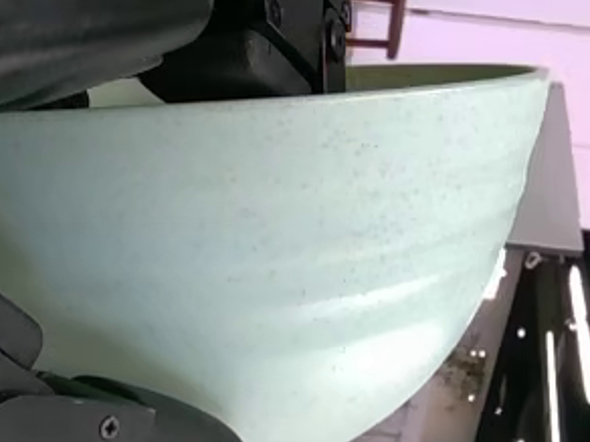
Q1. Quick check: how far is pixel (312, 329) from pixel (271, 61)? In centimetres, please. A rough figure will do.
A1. 5 cm

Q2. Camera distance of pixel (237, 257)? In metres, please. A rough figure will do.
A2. 0.13 m

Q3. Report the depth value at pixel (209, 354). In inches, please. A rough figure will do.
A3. 5 in

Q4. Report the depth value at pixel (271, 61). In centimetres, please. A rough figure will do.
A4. 15 cm

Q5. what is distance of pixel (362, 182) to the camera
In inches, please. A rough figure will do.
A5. 5 in

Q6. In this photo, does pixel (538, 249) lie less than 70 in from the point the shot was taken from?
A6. Yes

